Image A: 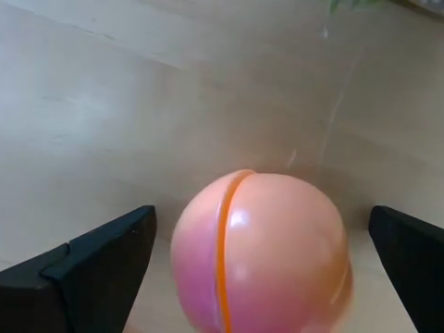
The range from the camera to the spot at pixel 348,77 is 9.9cm.
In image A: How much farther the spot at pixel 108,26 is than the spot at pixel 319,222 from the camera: 2.3cm.
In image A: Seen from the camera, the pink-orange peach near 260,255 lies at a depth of 7.4cm.
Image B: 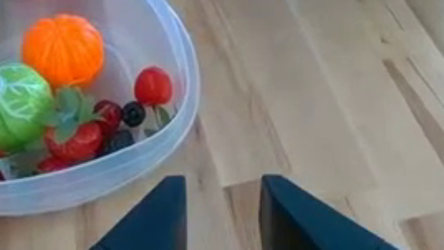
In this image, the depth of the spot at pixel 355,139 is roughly 34.6cm.
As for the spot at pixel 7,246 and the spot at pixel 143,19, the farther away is the spot at pixel 143,19.
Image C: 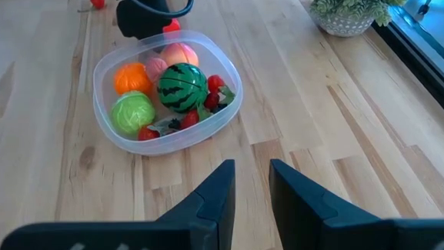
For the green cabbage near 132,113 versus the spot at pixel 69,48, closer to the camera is the green cabbage near 132,113.
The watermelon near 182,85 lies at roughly 28.3cm from the camera.
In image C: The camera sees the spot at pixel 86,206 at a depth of 27.5cm.
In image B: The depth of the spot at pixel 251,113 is 35.3cm.
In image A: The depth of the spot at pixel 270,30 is 9.8cm.
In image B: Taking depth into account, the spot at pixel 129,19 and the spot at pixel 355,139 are 17.3cm apart.
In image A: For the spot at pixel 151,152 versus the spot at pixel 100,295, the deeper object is the spot at pixel 151,152.
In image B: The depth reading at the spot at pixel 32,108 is 28.8cm.
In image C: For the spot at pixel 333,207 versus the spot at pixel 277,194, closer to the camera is the spot at pixel 333,207.
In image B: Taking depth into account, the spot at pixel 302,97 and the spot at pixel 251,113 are 3.7cm apart.
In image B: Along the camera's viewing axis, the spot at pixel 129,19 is 37.7cm out.
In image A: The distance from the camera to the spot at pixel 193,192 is 11.0cm.
